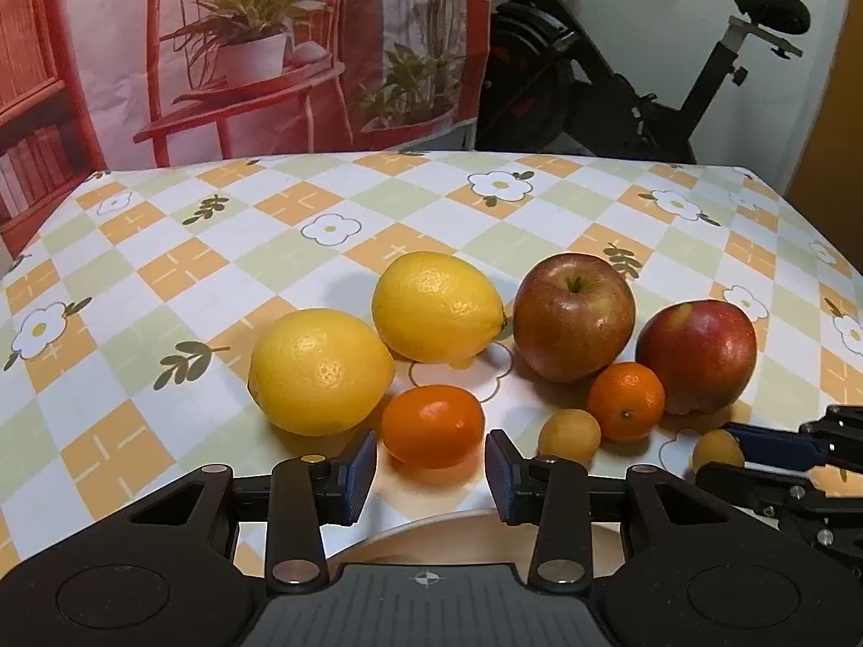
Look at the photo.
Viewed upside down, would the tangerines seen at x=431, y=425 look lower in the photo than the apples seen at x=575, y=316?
no
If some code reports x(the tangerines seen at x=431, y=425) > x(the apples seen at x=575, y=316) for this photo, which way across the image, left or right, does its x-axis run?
left
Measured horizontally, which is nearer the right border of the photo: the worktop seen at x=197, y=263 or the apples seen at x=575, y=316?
the apples
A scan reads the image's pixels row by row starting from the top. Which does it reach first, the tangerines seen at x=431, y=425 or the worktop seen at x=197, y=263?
the worktop
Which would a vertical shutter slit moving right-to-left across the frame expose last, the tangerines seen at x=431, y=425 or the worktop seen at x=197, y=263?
the worktop
